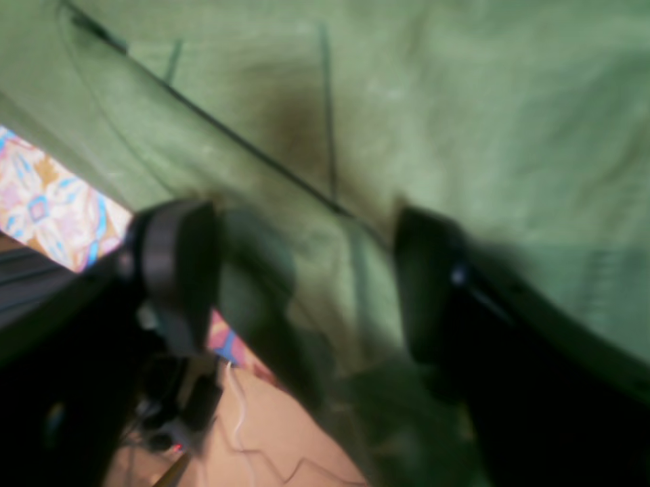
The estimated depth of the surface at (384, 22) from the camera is 12.5 cm.
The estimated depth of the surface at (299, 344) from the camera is 12.9 cm.
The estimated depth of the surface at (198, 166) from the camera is 12.6 cm.
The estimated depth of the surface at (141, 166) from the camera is 13.3 cm.
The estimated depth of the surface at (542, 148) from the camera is 10.5 cm.
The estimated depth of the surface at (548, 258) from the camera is 10.7 cm.
